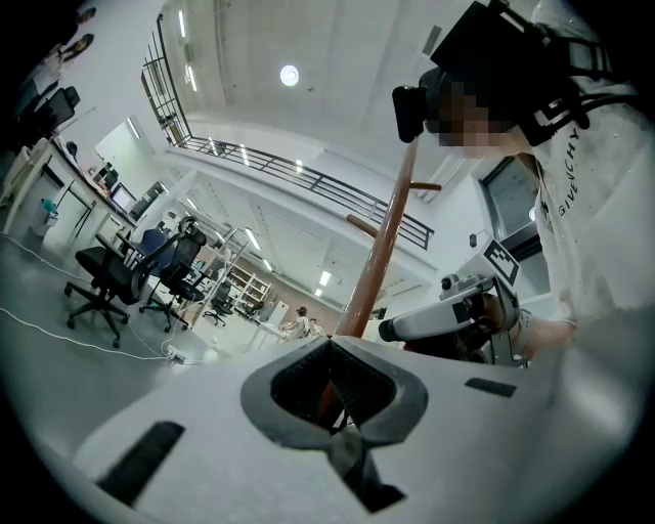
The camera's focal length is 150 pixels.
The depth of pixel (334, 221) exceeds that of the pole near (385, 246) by 2.32 meters.
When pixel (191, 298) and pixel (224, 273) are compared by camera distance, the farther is pixel (224, 273).
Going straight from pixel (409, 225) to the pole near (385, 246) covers 3.15 meters.
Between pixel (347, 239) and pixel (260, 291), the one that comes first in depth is pixel (347, 239).
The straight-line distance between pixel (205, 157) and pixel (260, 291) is 4.23 meters.
